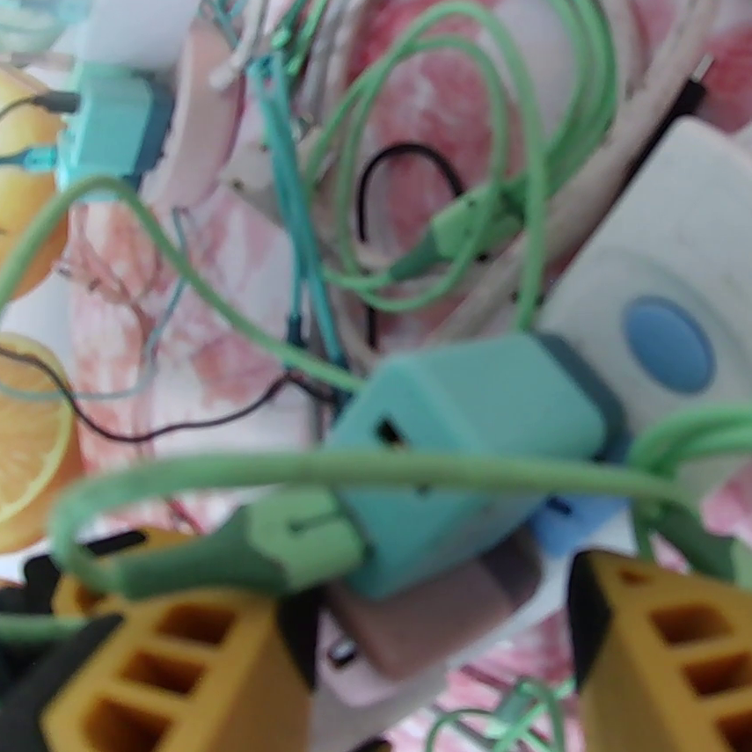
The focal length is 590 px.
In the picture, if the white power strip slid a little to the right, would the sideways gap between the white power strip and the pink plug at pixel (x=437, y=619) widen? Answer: yes
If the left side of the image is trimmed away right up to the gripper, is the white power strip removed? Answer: no
